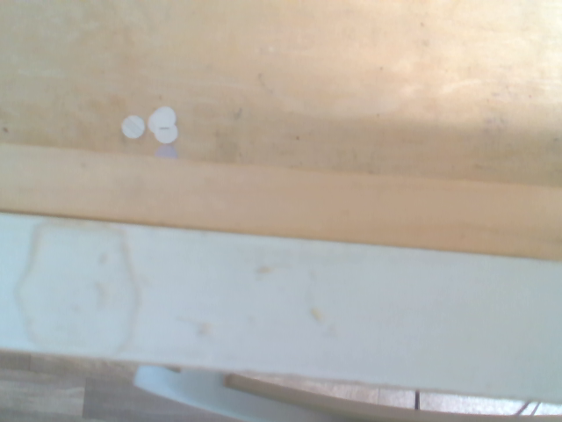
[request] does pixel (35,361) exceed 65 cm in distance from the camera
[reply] yes
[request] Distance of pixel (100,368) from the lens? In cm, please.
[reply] 92.0 cm
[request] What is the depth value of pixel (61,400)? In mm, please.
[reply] 921 mm
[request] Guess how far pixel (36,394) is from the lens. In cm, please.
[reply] 92.5 cm
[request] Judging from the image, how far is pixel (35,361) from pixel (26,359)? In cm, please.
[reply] 1.7 cm
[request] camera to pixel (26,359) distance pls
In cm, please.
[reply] 93.0 cm
